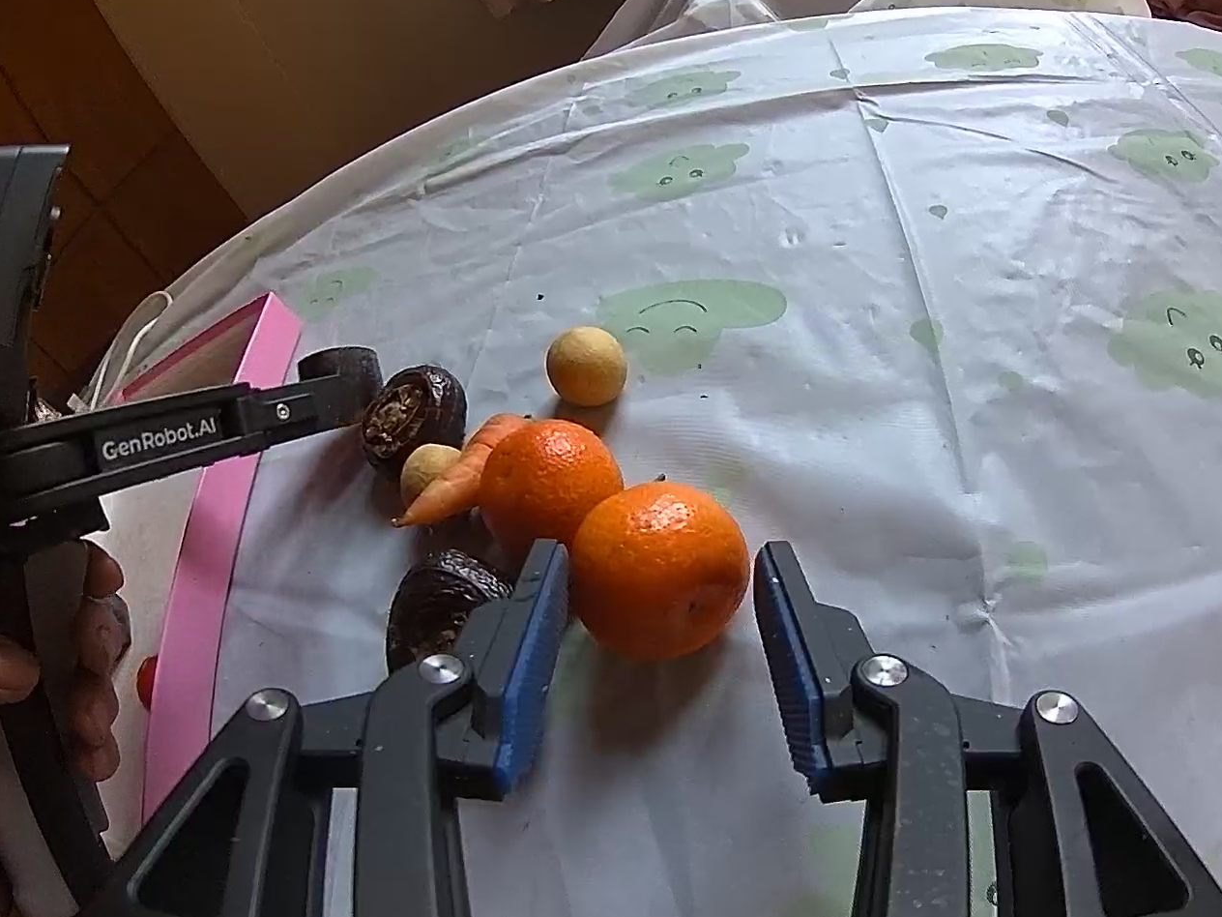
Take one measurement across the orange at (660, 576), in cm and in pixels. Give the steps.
Real size ≈ 3.9 cm
Edge pixels: (660, 482), (660, 659)
Size in pixels = 659 - 482 = 177 px
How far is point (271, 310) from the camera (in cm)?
27.3
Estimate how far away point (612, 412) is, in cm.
19.2
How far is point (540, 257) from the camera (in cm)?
26.0
